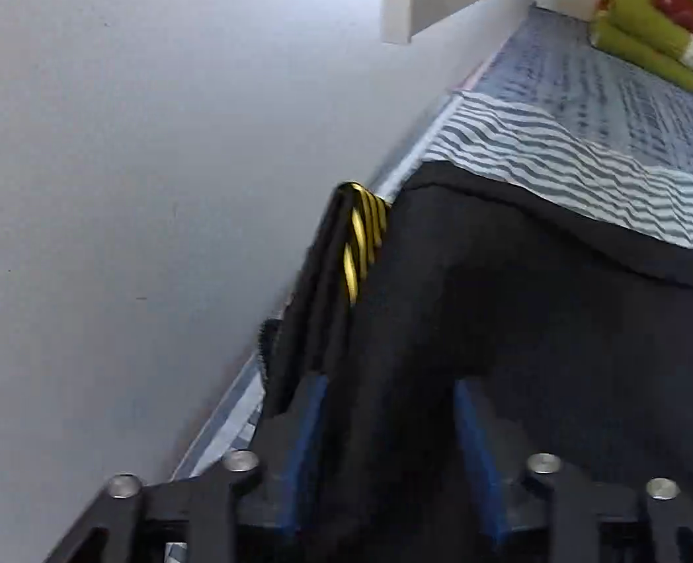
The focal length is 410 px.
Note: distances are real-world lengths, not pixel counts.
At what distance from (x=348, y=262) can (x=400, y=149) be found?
31.1 centimetres

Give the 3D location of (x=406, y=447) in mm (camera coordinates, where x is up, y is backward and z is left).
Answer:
(-47, -107, -16)

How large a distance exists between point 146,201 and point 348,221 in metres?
0.088

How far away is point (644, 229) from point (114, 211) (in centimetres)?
46.8

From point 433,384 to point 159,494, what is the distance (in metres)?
0.081

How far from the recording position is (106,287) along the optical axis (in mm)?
153

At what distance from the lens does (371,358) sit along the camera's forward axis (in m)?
0.120

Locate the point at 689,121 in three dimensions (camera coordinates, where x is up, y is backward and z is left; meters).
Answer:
(0.359, -0.611, -0.743)

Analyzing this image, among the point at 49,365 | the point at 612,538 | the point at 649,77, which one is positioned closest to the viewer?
the point at 612,538

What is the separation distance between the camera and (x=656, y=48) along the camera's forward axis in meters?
0.736

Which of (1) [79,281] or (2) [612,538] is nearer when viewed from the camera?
(2) [612,538]

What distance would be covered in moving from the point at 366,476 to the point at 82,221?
0.433 ft

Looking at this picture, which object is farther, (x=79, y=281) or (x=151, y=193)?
(x=151, y=193)

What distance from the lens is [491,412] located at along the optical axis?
0.092 metres

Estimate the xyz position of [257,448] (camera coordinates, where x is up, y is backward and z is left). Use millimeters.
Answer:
(-37, -85, 21)

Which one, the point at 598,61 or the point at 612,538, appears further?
the point at 598,61

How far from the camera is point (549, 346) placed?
127 millimetres

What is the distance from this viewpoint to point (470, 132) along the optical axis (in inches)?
17.68

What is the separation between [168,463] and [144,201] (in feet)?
0.551

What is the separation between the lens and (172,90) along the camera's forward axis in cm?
14.6

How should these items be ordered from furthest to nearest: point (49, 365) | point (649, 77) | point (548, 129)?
point (649, 77) > point (548, 129) > point (49, 365)

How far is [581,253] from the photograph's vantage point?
14.4cm

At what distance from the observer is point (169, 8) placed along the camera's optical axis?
0.404 ft
